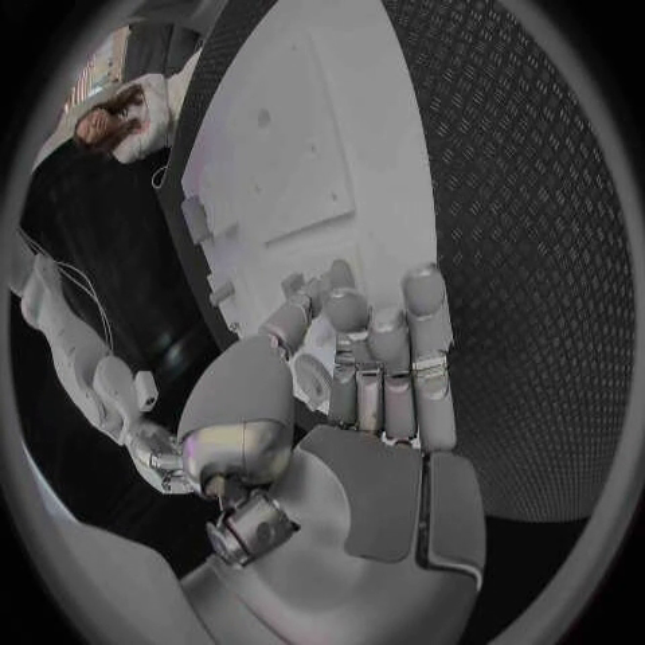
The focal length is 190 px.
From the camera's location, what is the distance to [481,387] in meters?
0.113

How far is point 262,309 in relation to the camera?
23.7 cm

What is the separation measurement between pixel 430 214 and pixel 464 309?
0.055 metres

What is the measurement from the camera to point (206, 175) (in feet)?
0.551

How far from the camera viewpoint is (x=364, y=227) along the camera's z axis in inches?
4.65

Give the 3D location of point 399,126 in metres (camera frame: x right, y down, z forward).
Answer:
(0.043, -0.090, 0.076)

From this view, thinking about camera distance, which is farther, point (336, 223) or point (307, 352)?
point (307, 352)

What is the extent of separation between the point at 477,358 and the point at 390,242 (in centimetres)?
9.4

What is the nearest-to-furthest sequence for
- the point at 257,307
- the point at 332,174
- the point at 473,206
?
the point at 473,206, the point at 332,174, the point at 257,307

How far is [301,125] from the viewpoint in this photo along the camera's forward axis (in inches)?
3.85

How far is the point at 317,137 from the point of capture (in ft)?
0.317

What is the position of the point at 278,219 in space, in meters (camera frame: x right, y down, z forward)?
(-0.040, -0.072, 0.147)

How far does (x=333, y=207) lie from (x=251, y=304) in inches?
6.98

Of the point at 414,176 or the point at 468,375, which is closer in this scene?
the point at 414,176

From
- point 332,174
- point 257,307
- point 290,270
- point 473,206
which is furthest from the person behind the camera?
point 257,307

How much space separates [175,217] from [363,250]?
1.750 ft

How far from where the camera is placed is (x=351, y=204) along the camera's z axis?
0.352 ft

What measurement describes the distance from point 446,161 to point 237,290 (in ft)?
0.882

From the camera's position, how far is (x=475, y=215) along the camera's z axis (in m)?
0.075

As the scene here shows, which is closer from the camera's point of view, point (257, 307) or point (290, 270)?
point (290, 270)

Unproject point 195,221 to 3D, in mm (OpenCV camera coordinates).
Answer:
(-194, -123, 219)

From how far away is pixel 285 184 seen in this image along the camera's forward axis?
0.416 ft

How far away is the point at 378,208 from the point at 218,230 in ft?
0.652
